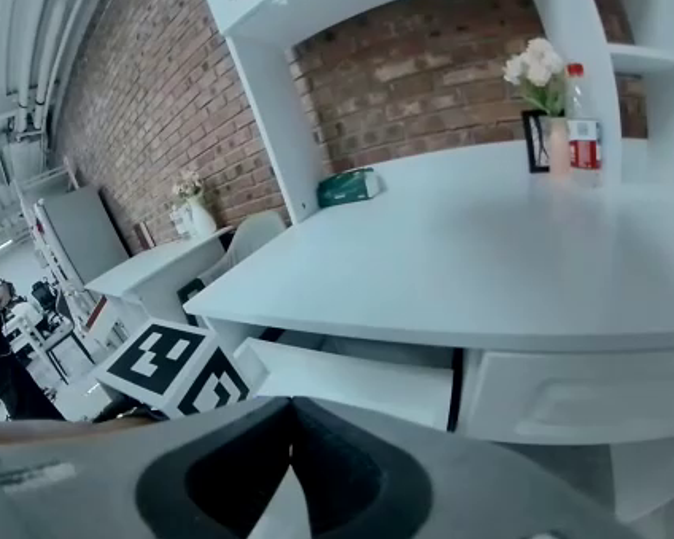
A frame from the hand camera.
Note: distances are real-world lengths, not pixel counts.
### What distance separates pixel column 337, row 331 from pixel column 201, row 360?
4.8 in

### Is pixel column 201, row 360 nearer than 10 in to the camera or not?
yes

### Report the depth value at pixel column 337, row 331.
8.5 in

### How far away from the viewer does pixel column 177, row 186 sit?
35.5 in

